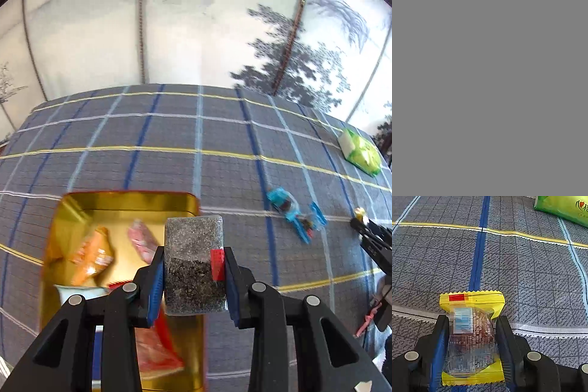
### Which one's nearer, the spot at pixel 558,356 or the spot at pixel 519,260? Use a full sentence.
Of the spot at pixel 558,356 and the spot at pixel 519,260, the lower depth value goes to the spot at pixel 558,356.

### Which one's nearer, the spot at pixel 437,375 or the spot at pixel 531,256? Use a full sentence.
Of the spot at pixel 437,375 and the spot at pixel 531,256, the lower depth value goes to the spot at pixel 437,375.

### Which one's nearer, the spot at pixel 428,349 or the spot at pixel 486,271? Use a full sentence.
Of the spot at pixel 428,349 and the spot at pixel 486,271, the lower depth value goes to the spot at pixel 428,349.

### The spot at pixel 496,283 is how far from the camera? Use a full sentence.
Seen from the camera, the spot at pixel 496,283 lies at a depth of 0.155 metres.

